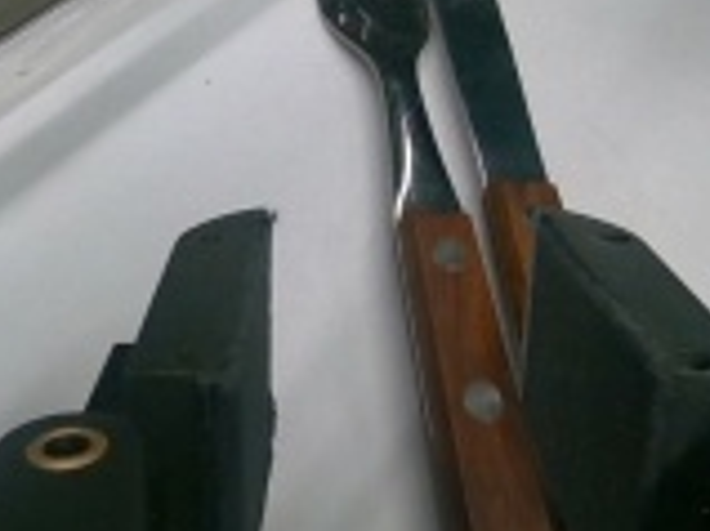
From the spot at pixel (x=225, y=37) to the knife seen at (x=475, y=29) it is 5.1 centimeters.
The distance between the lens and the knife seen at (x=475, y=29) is 19.9 centimeters.
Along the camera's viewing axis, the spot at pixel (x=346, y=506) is 14.3 centimeters out.
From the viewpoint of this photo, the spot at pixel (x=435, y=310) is 15.3 centimeters away.
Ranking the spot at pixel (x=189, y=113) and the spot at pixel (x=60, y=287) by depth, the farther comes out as the spot at pixel (x=189, y=113).
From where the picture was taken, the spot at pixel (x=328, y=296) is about 16.3 centimeters away.
